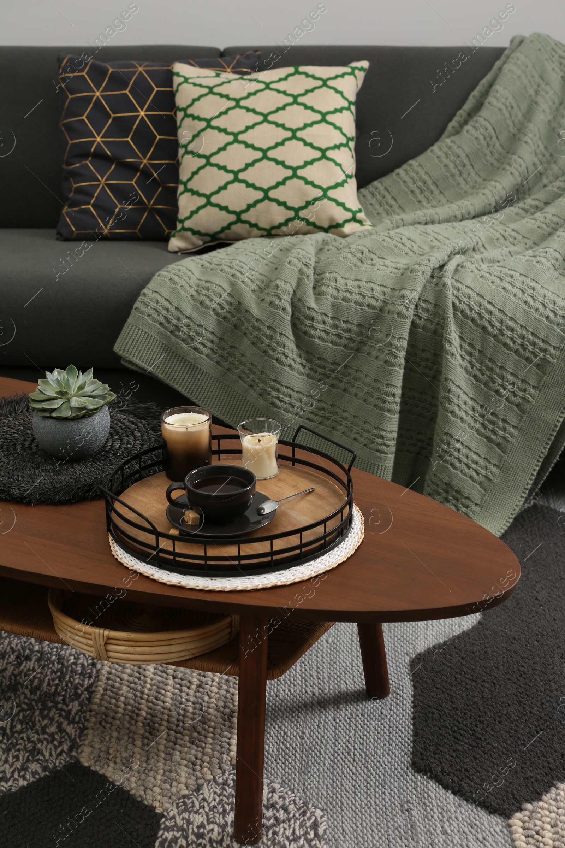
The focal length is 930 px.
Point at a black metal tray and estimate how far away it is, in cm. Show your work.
Location: (208, 542)
Edge pixels: (107, 524), (351, 509)
Apparent size = √((351 - 107)² + (524 - 509)²) = 244 px
Physical size ≈ 32.3 cm
Distance = focal length × physical size / apparent size = 930 × 32.3 / 244 = 123.1 cm
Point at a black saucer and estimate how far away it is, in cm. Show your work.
Location: (219, 528)
Edge pixels: (169, 520), (274, 517)
Apparent size = √((274 - 169)² + (520 - 517)²) = 105 px
Physical size ≈ 14.0 cm
Distance = focal length × physical size / apparent size = 930 × 14.0 / 105 = 124.0 cm
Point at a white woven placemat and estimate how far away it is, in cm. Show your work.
Location: (258, 577)
Edge pixels: (121, 562), (357, 547)
Apparent size = √((357 - 121)² + (562 - 547)²) = 236 px
Physical size ≈ 30.4 cm
Distance = focal length × physical size / apparent size = 930 × 30.4 / 236 = 119.8 cm
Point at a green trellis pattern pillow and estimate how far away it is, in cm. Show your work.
Location: (265, 153)
Edge pixels: (179, 191), (353, 116)
Apparent size = √((353 - 179)² + (191 - 116)²) = 189 px
Physical size ≈ 46.9 cm
Distance = focal length × physical size / apparent size = 930 × 46.9 / 189 = 230.8 cm
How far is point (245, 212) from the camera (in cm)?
228.8
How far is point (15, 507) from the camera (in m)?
1.345
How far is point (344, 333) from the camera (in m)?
1.896
